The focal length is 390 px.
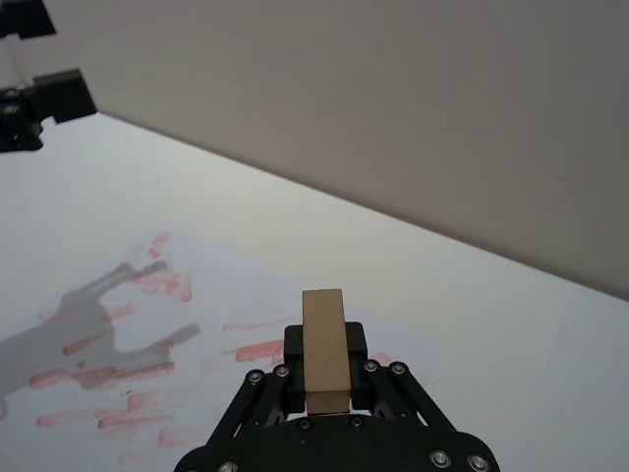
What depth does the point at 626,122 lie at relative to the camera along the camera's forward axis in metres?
0.264

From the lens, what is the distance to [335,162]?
42.8 centimetres

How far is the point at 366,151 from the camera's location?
1.304 feet

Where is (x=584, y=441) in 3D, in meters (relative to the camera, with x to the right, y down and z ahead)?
(0.175, 0.132, 0.247)

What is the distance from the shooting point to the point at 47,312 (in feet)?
1.064

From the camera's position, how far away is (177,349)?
0.968 feet

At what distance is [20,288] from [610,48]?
494 mm

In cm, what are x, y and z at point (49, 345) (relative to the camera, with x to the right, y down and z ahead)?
(-20.7, 8.6, 30.1)

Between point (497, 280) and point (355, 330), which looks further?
point (497, 280)

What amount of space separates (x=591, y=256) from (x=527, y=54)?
0.184m

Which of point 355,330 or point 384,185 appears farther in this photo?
point 384,185

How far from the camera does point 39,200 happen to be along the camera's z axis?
436 mm

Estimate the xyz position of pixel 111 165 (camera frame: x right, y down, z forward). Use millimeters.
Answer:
(-252, -89, 482)

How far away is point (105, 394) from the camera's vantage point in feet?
0.889

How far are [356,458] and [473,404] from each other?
20.2 cm

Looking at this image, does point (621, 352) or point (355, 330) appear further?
point (621, 352)

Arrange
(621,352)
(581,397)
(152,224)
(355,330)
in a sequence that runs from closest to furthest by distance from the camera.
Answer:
1. (355,330)
2. (581,397)
3. (621,352)
4. (152,224)

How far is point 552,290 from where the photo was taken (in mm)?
330

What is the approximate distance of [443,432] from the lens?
10.5cm

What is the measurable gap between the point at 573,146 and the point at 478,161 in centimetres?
7.1

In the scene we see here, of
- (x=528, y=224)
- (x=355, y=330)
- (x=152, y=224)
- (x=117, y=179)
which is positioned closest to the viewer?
(x=355, y=330)

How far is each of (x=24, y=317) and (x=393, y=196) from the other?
358 mm

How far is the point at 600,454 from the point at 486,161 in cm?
22.5
